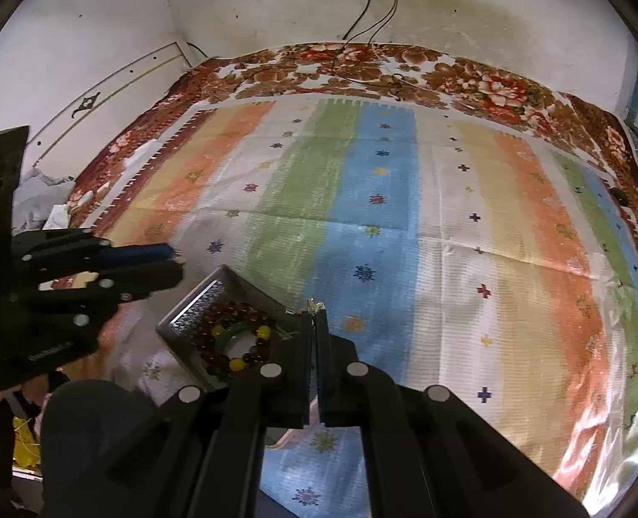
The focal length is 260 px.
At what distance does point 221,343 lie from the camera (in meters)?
0.243

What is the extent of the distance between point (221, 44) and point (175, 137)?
0.742 m

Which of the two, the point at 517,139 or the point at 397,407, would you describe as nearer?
the point at 397,407

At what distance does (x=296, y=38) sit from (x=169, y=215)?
0.942 meters

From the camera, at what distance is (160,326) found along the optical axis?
0.185 meters

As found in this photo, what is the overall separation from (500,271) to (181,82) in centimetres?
123.0

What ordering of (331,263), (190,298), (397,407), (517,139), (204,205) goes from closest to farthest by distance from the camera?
(397,407) → (190,298) → (331,263) → (204,205) → (517,139)

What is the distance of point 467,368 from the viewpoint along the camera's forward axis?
206 mm

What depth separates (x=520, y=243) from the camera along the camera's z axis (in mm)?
281

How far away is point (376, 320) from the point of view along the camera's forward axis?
9.80 inches

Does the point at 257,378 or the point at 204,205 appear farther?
the point at 204,205

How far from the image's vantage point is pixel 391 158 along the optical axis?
395mm

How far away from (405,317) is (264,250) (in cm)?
18.0

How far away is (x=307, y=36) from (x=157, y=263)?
1104 millimetres

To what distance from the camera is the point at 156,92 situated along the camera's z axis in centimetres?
77.5

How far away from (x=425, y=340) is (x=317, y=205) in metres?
0.219

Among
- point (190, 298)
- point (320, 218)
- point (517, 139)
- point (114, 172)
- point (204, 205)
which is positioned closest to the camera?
point (190, 298)

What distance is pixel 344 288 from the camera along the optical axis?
272mm

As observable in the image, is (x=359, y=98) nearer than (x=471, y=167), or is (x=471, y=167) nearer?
(x=471, y=167)

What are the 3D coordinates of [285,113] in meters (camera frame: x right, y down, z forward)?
(-0.077, -0.340, 0.533)

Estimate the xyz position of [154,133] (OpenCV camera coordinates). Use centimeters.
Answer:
(-48.8, -37.3, 58.7)

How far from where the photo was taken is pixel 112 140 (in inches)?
24.77

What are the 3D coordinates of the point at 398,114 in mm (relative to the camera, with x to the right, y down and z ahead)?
(179, -323, 496)
